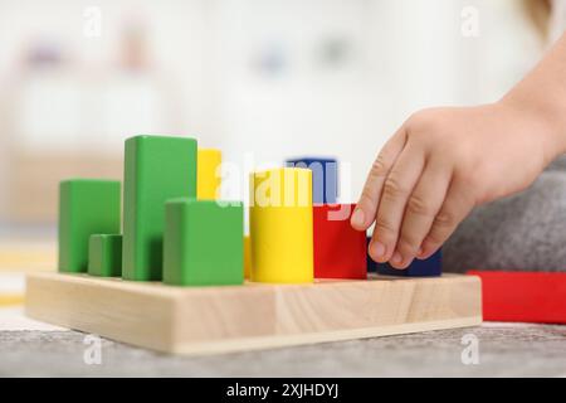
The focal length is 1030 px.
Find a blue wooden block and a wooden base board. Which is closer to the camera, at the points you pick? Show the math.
Blue wooden block: pixel (415, 267), depth ≈ 62.2 cm
Wooden base board: pixel (252, 311), depth ≈ 51.4 cm
Depths: 51.4 < 62.2
Closer: wooden base board
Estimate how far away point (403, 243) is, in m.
0.587
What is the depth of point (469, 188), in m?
0.569
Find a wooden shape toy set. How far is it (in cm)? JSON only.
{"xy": [229, 268], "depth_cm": 53.1}
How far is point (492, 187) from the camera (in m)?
0.574
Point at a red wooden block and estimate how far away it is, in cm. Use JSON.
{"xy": [337, 243], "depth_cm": 59.6}
